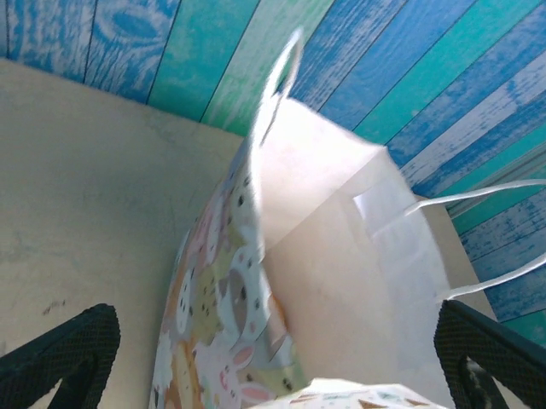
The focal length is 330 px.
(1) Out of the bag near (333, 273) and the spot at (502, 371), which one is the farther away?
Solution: bag near (333, 273)
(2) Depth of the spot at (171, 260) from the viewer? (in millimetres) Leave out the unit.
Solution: 421
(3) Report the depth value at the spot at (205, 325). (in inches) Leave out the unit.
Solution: 8.2
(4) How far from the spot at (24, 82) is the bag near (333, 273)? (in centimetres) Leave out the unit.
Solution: 47.8
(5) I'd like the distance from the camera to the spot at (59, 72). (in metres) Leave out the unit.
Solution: 0.498
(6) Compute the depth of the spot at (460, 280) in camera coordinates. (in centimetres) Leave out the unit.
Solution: 74.8
